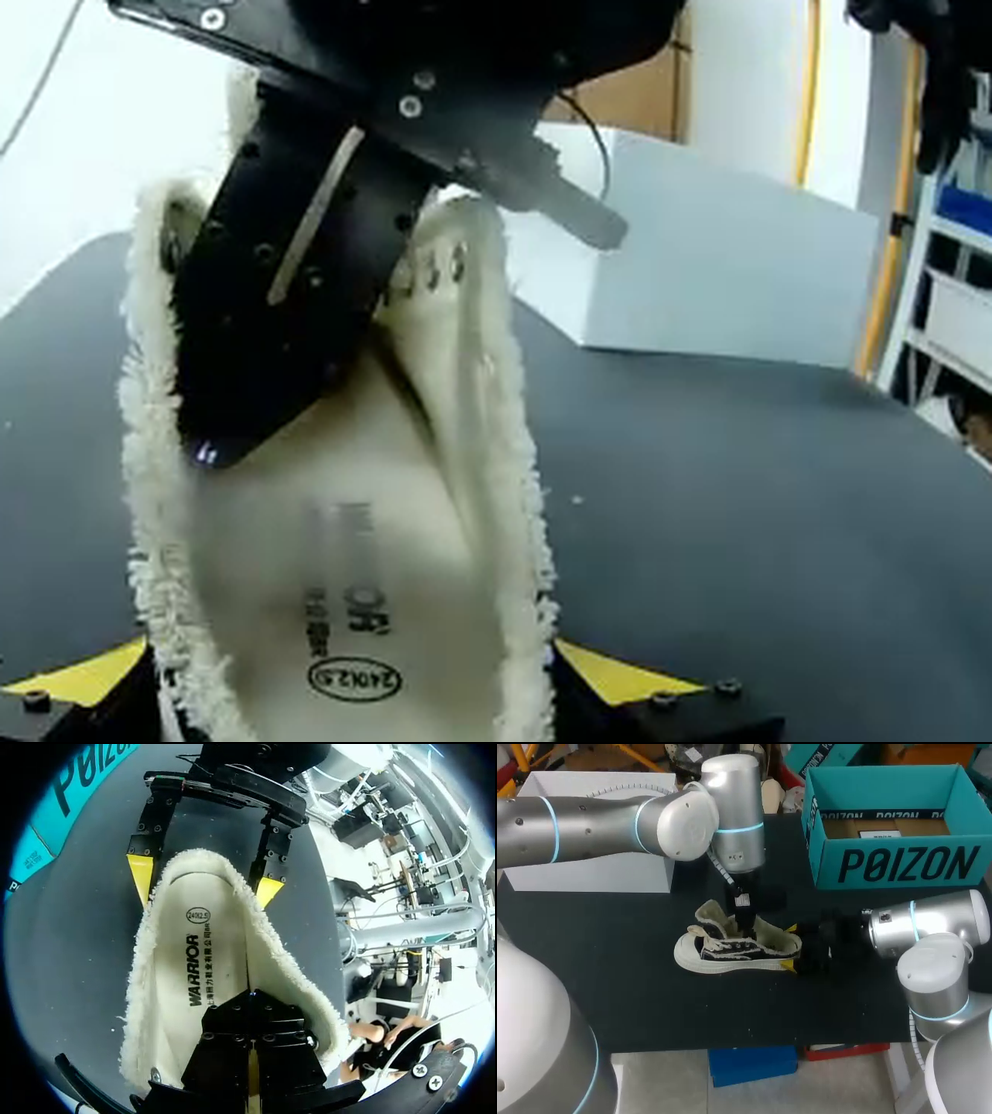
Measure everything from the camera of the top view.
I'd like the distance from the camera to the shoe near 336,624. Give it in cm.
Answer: approximately 11.2 centimetres
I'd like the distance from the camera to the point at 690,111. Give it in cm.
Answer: approximately 163.1 centimetres
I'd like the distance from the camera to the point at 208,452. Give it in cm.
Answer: approximately 13.1 centimetres
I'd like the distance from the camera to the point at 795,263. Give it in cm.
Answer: approximately 43.8 centimetres
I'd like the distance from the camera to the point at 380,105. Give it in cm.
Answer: approximately 12.1 centimetres
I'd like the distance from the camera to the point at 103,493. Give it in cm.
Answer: approximately 17.0 centimetres
